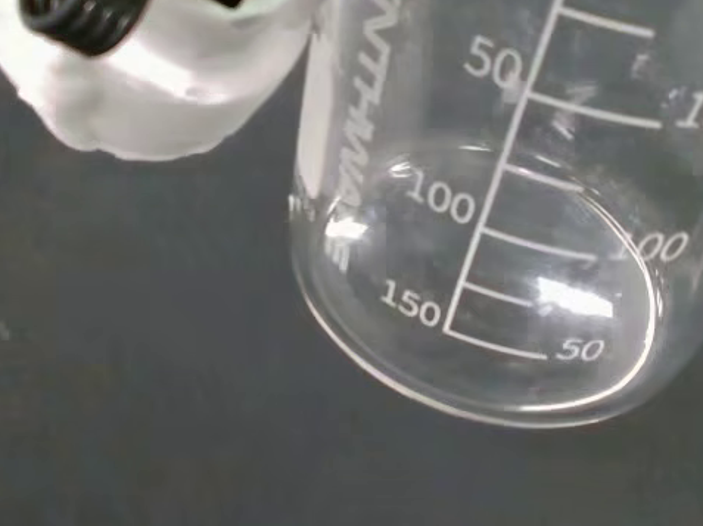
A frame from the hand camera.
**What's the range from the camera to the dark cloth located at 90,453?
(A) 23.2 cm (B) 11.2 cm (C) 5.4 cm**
A

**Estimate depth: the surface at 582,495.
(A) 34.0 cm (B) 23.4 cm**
B

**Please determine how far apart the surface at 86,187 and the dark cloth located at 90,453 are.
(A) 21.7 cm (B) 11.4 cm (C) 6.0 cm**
B

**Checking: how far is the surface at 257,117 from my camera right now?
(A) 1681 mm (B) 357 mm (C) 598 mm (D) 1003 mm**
B

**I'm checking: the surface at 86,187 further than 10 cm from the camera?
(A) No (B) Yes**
B

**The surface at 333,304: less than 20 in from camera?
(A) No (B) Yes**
B

